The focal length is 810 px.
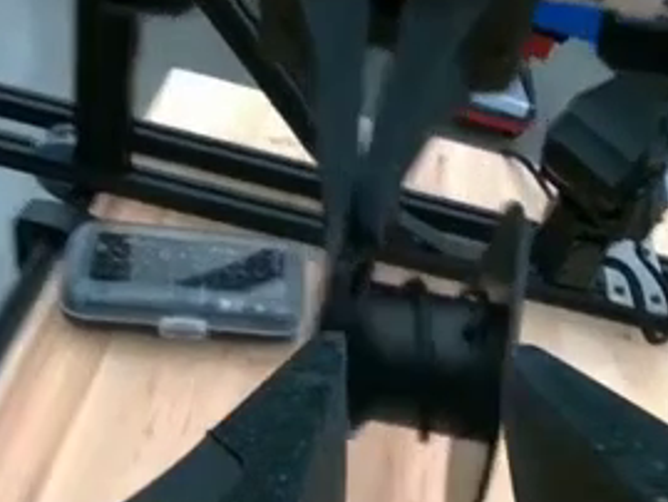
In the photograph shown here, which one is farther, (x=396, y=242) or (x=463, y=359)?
(x=396, y=242)

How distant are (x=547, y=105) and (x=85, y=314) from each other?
2072 mm

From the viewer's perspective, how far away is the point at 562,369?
0.10m

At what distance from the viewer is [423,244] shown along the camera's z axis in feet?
2.00

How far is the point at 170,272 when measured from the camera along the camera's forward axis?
529 millimetres

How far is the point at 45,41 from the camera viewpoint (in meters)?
2.05

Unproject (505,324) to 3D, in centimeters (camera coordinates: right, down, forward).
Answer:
(2.9, 1.2, 13.4)

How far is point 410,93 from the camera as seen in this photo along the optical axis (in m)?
0.17

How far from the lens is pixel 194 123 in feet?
2.25

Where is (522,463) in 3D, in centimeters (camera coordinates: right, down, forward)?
(2.2, 2.5, 9.3)

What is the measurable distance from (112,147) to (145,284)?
0.12m

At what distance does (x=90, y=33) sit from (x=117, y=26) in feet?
0.06

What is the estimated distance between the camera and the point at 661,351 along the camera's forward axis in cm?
61.4

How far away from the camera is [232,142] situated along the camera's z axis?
0.65 meters

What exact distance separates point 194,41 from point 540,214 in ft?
5.64

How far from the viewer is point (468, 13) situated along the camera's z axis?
16.9 cm

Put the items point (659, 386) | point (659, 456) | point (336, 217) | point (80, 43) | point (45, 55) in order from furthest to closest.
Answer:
point (45, 55)
point (659, 386)
point (80, 43)
point (336, 217)
point (659, 456)

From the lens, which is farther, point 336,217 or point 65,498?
point 65,498

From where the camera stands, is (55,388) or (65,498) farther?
(55,388)

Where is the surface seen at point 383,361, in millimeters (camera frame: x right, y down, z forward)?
(8, 18, 132)

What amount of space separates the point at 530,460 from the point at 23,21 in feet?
7.38

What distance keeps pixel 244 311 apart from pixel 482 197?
10.84 inches

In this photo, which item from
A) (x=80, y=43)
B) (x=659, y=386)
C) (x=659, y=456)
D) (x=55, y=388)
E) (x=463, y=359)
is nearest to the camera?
(x=659, y=456)
